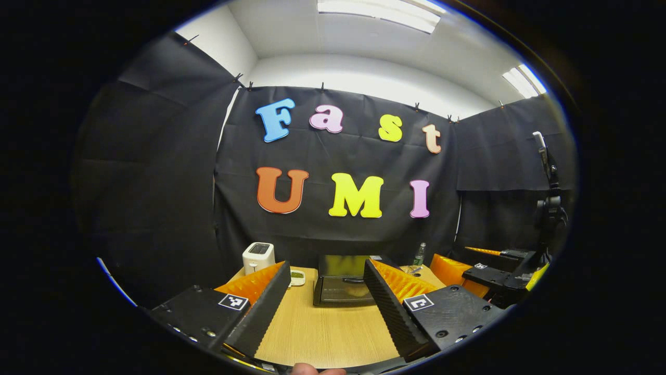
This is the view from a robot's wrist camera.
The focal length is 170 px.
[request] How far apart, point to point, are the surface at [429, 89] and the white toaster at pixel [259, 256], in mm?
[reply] Looks like 1893 mm.
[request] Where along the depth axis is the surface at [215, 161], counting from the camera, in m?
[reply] It's about 0.721 m away.
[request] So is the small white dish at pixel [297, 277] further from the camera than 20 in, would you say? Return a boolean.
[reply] True
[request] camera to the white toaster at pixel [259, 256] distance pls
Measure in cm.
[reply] 56.3 cm or so.
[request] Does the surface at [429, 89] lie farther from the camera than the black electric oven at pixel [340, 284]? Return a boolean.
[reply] True
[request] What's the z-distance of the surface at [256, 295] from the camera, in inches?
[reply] Looks like 3.0 in.
